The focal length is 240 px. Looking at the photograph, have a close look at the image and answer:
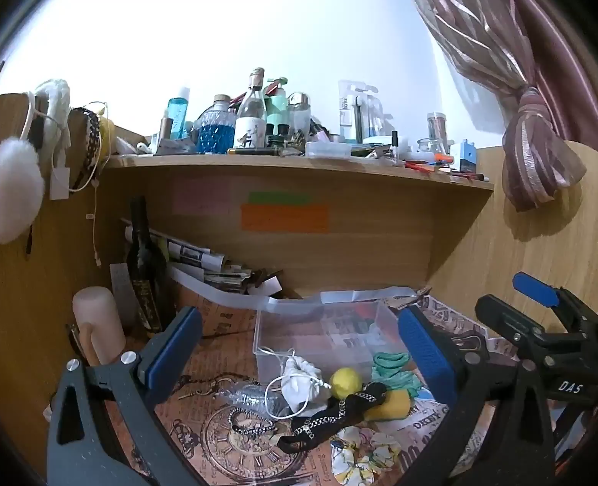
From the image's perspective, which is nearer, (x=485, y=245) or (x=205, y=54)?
(x=485, y=245)

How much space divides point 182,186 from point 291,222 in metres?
0.28

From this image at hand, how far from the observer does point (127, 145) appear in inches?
11.66

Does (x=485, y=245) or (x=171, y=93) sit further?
(x=485, y=245)

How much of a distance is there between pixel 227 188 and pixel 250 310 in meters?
0.28

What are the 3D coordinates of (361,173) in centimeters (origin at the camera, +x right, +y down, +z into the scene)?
(9.4, -10.5, 33.3)

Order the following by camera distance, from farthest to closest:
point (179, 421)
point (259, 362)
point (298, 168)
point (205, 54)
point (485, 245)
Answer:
point (205, 54) → point (485, 245) → point (298, 168) → point (259, 362) → point (179, 421)

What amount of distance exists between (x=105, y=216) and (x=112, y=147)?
0.13m

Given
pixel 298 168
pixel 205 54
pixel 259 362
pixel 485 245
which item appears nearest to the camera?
pixel 259 362

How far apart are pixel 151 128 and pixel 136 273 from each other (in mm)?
392

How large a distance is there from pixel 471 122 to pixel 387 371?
624mm

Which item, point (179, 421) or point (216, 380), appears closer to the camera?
point (179, 421)

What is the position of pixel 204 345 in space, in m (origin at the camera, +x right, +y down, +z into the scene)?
(-0.180, 0.195, 0.391)

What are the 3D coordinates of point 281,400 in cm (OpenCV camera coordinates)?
(-2.2, 19.4, 24.2)

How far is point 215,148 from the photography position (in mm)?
329

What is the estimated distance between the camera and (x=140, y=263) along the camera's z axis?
30.9cm

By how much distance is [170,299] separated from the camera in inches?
14.02

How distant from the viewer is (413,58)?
19.42 inches

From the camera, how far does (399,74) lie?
50.5cm

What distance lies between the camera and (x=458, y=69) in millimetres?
300

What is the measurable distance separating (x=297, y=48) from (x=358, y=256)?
58.5 cm

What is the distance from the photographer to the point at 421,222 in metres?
0.59

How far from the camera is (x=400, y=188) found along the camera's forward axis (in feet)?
1.84
